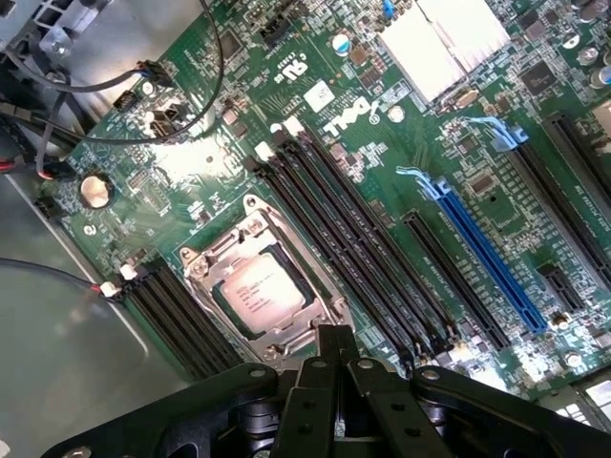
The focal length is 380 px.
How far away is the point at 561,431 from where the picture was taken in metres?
0.075

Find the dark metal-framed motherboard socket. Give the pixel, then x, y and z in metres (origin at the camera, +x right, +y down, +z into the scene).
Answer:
(205,262), at (-0.061, 0.018, 0.230)

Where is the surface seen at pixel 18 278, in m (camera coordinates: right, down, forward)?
(-0.161, 0.025, 0.209)

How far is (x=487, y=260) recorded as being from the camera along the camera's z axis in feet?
0.627

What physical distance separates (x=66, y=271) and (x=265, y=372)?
0.642 ft

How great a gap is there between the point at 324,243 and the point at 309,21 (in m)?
0.117

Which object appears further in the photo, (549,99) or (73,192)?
(73,192)

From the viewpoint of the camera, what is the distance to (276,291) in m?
0.222

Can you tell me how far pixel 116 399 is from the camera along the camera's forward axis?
216mm

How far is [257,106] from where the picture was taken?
0.207 m

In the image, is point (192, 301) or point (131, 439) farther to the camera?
point (192, 301)

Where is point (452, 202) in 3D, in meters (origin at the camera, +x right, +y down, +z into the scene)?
(0.074, -0.015, 0.189)

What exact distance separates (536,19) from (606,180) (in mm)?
84

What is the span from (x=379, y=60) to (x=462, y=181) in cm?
7.5

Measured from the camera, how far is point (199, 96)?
0.698 ft

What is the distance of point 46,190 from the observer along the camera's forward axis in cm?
24.8

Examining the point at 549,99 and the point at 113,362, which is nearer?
the point at 549,99

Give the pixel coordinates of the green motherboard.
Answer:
(192, 182)

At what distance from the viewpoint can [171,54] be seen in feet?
0.690
